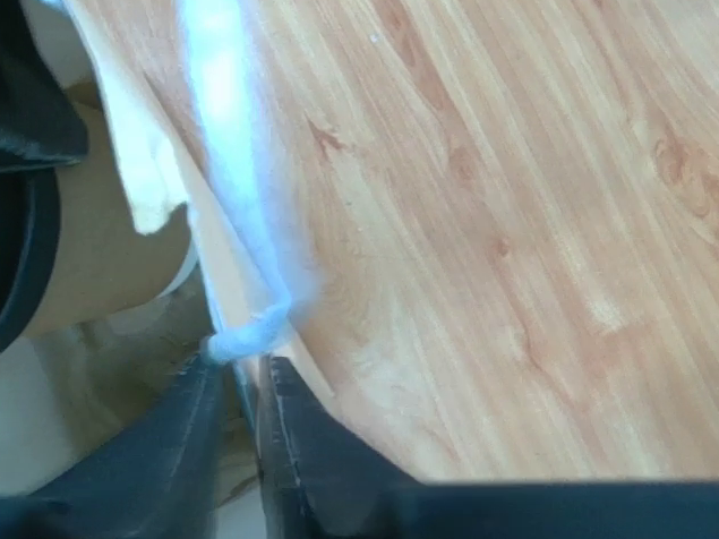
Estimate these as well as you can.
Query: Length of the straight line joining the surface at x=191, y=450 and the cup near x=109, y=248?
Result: About 0.118 m
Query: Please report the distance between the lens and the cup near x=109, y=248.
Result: About 0.196 m
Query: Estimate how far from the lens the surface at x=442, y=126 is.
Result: About 0.409 m
